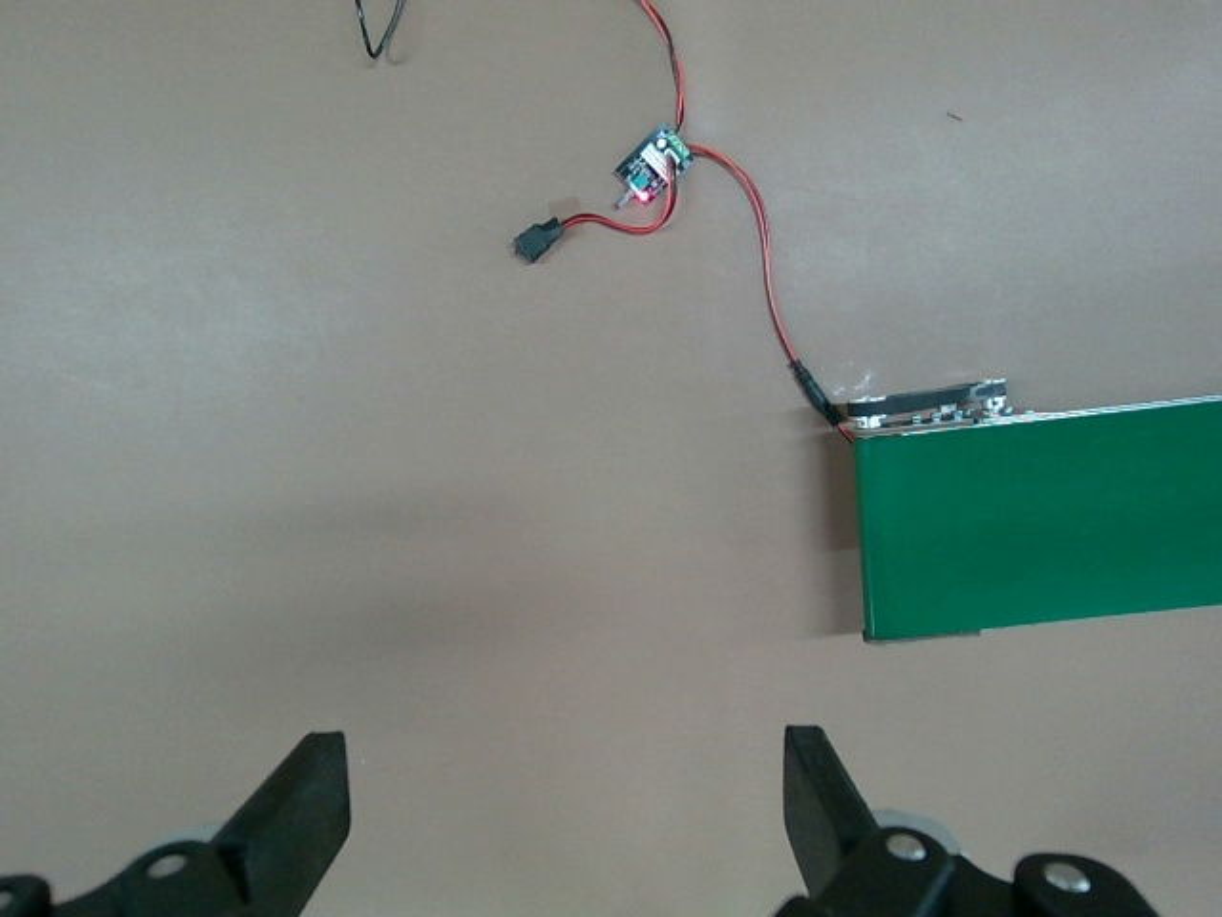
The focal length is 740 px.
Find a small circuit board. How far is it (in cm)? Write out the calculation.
Pixel: (663, 157)
Endpoints: (617, 202), (681, 139)
Apparent size = sqrt((681 - 617)^2 + (202 - 139)^2) = 90 px
Physical size: about 6.4 cm
Depth = focal length * physical size / apparent size = 740 * 6.4 / 90 = 52.6 cm
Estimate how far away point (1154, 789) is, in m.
0.625
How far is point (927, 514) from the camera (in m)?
0.520
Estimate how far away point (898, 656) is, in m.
0.610
